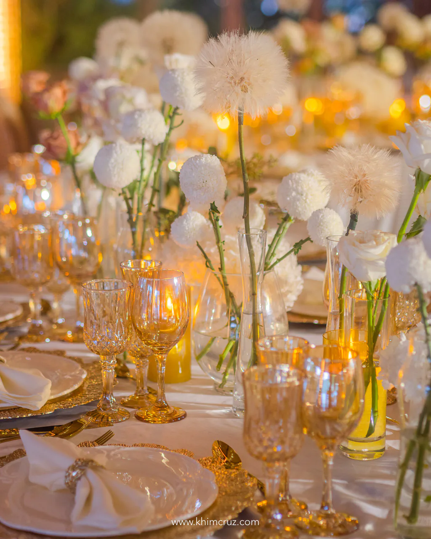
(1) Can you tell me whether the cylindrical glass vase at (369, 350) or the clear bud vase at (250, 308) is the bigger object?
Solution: the clear bud vase
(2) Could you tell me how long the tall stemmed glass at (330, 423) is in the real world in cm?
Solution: 18.0 cm
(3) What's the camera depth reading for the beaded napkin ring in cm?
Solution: 96.0 cm
